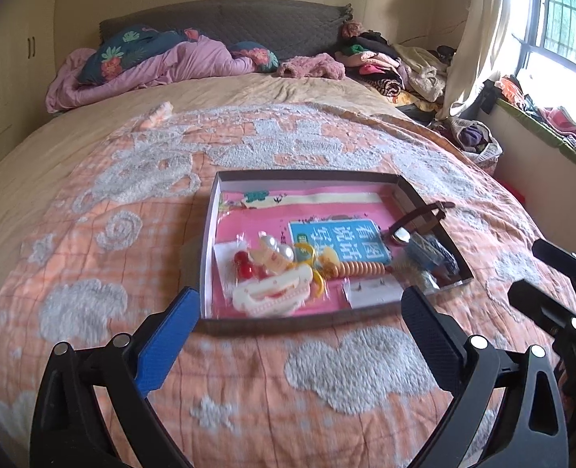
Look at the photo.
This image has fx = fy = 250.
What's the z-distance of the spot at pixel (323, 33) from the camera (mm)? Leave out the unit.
1483
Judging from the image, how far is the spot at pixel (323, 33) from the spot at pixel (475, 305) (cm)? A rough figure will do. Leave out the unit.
209
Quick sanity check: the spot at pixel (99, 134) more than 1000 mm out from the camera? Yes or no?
No.
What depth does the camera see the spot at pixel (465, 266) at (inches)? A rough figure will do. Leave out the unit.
10
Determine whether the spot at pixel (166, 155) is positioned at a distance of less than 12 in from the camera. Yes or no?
No.
